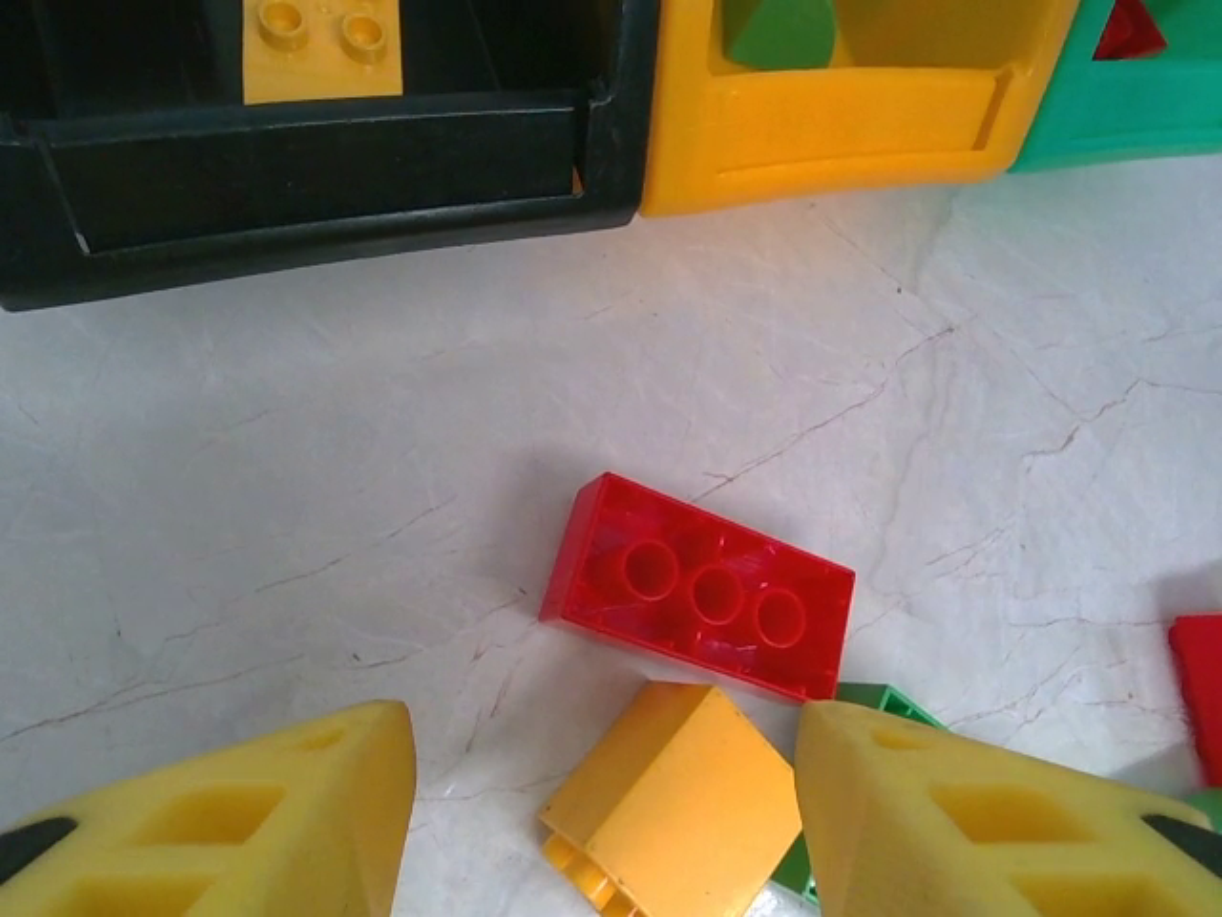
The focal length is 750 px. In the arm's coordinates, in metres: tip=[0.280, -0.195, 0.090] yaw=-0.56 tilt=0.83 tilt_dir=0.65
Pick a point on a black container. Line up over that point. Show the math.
Black container: pixel (327, 182)
Going straight down, the gripper lands at: (482, 726)
Gap right in the image: about -0.041 m
Gap up in the image: about 0.094 m
Image right, in the arm's axes = (cos(yaw), sin(yaw)) = (cos(-0.56), sin(-0.56)) = (0.847, -0.531)
Image up, in the arm's axes = (-sin(yaw), cos(yaw)) = (0.531, 0.847)
Move = gap right * image right + gap up * image up = -0.041 * (0.847, -0.531) + 0.094 * (0.531, 0.847) = (0.015, 0.101) m
Goal = tip + move = (0.280, -0.195) + (0.015, 0.101) = (0.295, -0.094) m
Length of the move = sqrt(0.015^2 + 0.101^2) = 0.102 m
Lined up to begin with (within 0.02 m)? 0.102 >= 0.02, so no
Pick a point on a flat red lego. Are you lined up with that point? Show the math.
Flat red lego: pixel (697, 583)
Going straight down, the gripper lands at: (482, 726)
Gap right in the image: about 0.041 m
Gap up in the image: about 0.029 m
Image right, in the arm's axes = (cos(yaw), sin(yaw)) = (cos(-0.56), sin(-0.56)) = (0.847, -0.531)
Image up, in the arm's axes = (-sin(yaw), cos(yaw)) = (0.531, 0.847)
Move = gap right * image right + gap up * image up = 0.041 * (0.847, -0.531) + 0.029 * (0.531, 0.847) = (0.050, 0.003) m
Goal = tip + move = (0.280, -0.195) + (0.050, 0.003) = (0.330, -0.192) m
Length of the move = sqrt(0.050^2 + 0.003^2) = 0.050 m
Lined up (within 0.02 m)? 0.050 >= 0.02, so no
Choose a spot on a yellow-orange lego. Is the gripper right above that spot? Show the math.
Yellow-orange lego: pixel (669, 791)
Going straight down, the gripper lands at: (482, 726)
Gap right in the image: about 0.028 m
Gap up in the image: about -0.011 m
Image right, in the arm's axes = (cos(yaw), sin(yaw)) = (cos(-0.56), sin(-0.56)) = (0.847, -0.531)
Image up, in the arm's axes = (-sin(yaw), cos(yaw)) = (0.531, 0.847)
Move = gap right * image right + gap up * image up = 0.028 * (0.847, -0.531) + (-0.011) * (0.531, 0.847) = (0.018, -0.024) m
Goal = tip + move = (0.280, -0.195) + (0.018, -0.024) = (0.298, -0.219) m
Length of the move = sqrt(0.018^2 + (-0.024)^2) = 0.030 m
Lined up (within 0.02 m)? 0.030 >= 0.02, so no
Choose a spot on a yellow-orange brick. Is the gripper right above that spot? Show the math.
Yellow-orange brick: pixel (321, 39)
Going straight down, the gripper lands at: (482, 726)
Gap right in the image: about -0.047 m
Gap up in the image: about 0.138 m
Image right, in the arm's axes = (cos(yaw), sin(yaw)) = (cos(-0.56), sin(-0.56)) = (0.847, -0.531)
Image up, in the arm's axes = (-sin(yaw), cos(yaw)) = (0.531, 0.847)
Move = gap right * image right + gap up * image up = -0.047 * (0.847, -0.531) + 0.138 * (0.531, 0.847) = (0.033, 0.142) m
Goal = tip + move = (0.280, -0.195) + (0.033, 0.142) = (0.313, -0.053) m
Length of the move = sqrt(0.033^2 + 0.142^2) = 0.146 m
Lined up (within 0.02 m)? 0.146 >= 0.02, so no
